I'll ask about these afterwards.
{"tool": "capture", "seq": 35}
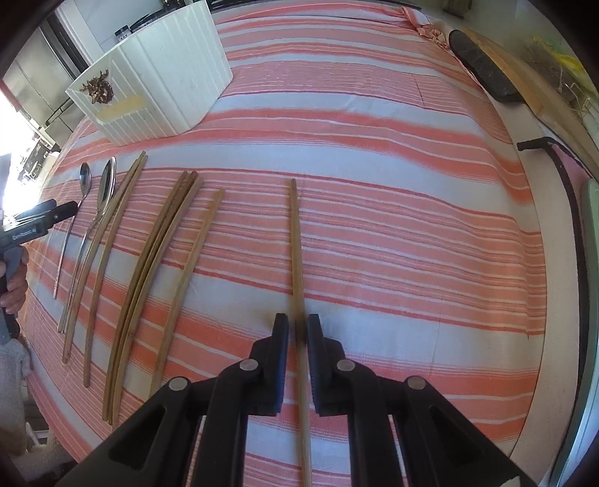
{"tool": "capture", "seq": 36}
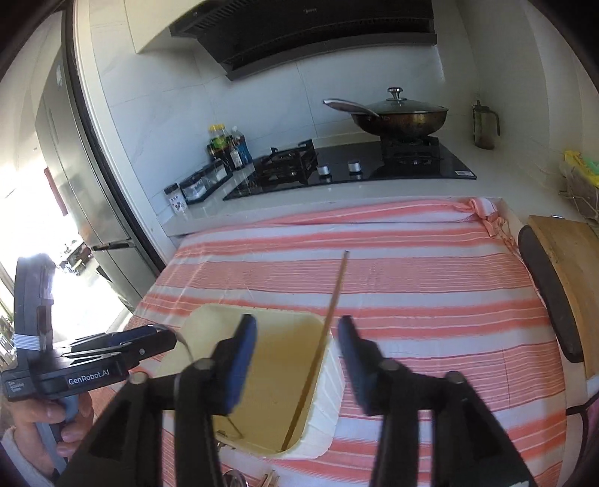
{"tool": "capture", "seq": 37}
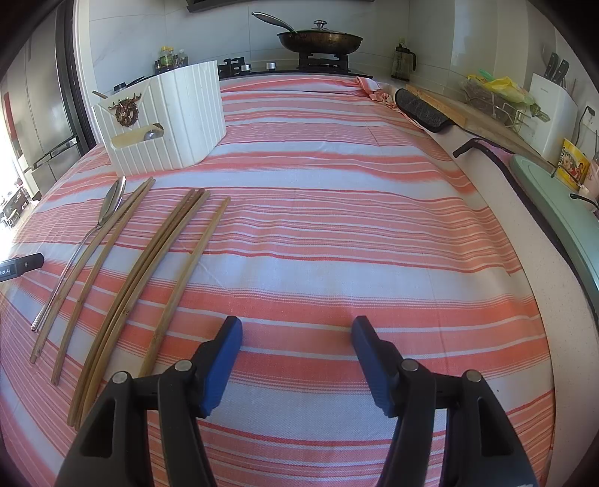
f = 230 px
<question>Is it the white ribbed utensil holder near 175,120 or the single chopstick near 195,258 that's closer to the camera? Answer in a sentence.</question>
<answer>The nearer to the camera, of the white ribbed utensil holder near 175,120 and the single chopstick near 195,258, is the single chopstick.</answer>
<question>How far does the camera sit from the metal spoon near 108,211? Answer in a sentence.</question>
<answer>The distance between the lens and the metal spoon near 108,211 is 18.4 cm.</answer>
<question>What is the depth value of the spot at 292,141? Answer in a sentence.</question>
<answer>The spot at 292,141 appears at a camera distance of 26.7 cm.</answer>
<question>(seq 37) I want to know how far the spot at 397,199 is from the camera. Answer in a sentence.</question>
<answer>As far as I can tell, the spot at 397,199 is 18.9 cm from the camera.</answer>
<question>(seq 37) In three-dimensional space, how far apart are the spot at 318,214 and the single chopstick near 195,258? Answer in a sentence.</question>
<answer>The direct distance between the spot at 318,214 and the single chopstick near 195,258 works out to 9.9 cm.</answer>
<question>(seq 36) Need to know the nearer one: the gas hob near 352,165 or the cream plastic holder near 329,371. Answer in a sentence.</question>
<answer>Comparing the gas hob near 352,165 with the cream plastic holder near 329,371, the nearer to the camera is the cream plastic holder.</answer>
